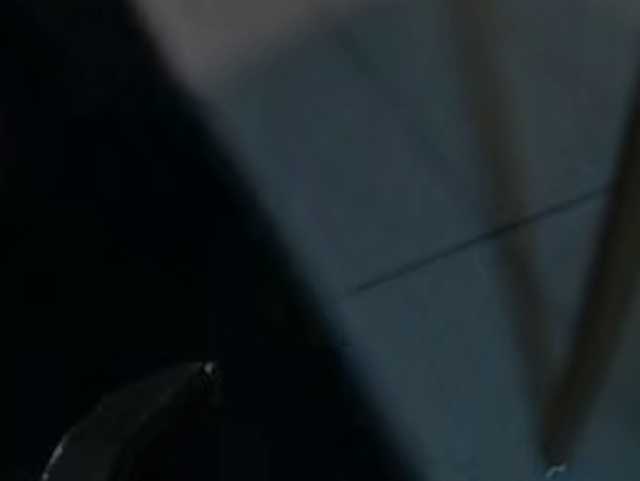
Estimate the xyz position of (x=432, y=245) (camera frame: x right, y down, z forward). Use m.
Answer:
(0.111, 0.005, 0.996)

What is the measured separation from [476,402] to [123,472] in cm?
82.5

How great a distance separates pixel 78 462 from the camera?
0.09m

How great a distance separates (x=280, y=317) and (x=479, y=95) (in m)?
0.38

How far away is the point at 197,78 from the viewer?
113.5 centimetres

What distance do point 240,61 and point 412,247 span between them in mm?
321

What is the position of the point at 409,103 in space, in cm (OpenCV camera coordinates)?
(10.0, -15.2, 112.2)

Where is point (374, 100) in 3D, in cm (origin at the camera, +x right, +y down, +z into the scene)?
(6.1, -15.4, 112.2)

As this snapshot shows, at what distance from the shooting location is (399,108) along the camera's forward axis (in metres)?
1.11

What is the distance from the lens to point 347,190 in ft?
3.40

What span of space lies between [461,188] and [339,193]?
0.416 ft

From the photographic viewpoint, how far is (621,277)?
68.1cm

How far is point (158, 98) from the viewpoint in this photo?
1108mm

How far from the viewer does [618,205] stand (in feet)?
2.12

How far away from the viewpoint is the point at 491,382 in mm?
900

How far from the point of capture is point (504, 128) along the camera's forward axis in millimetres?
1107
